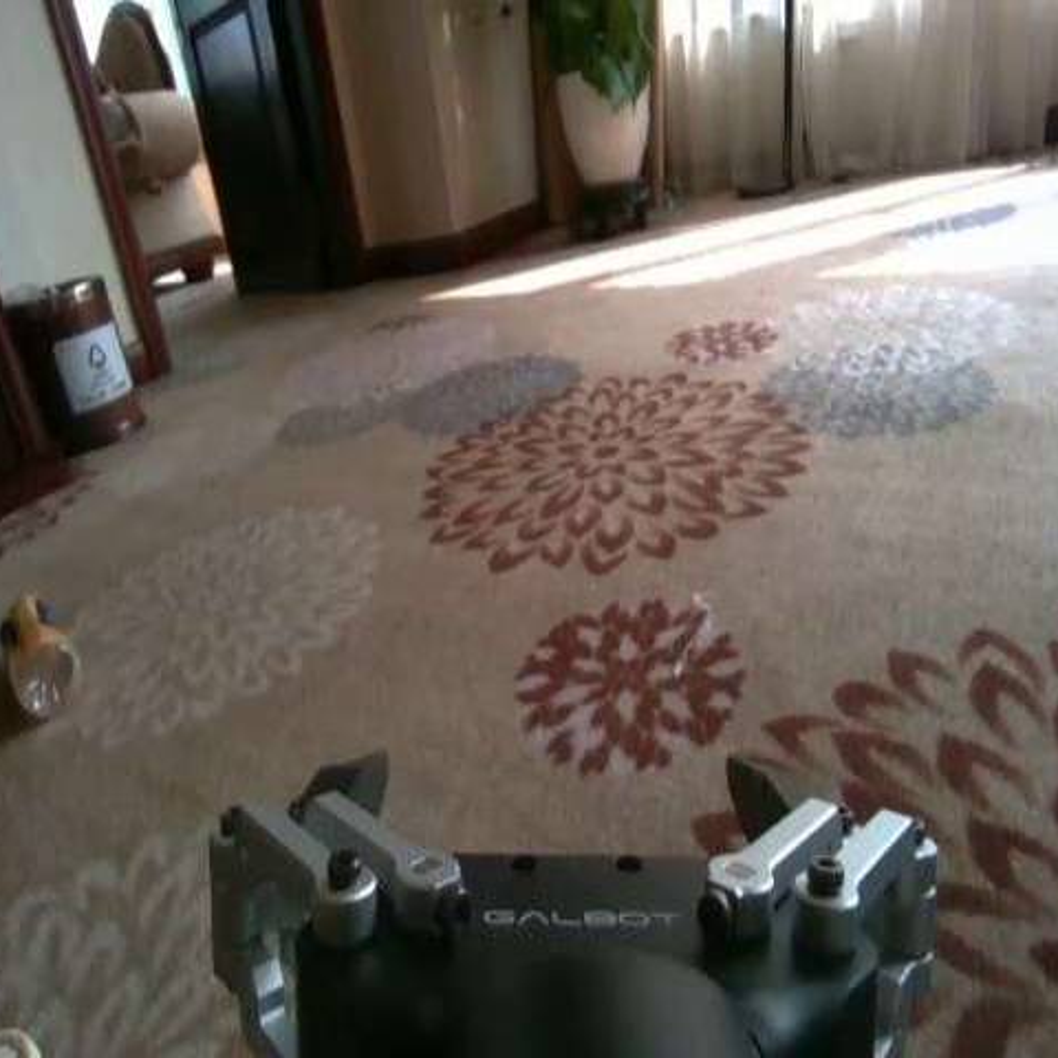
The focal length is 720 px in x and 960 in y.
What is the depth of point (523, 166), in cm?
293.7
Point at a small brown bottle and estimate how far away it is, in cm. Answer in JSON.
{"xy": [36, 657], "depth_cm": 77.9}
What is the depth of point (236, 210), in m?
3.079
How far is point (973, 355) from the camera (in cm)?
110.4
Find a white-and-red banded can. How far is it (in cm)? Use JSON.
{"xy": [89, 362], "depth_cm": 157.3}
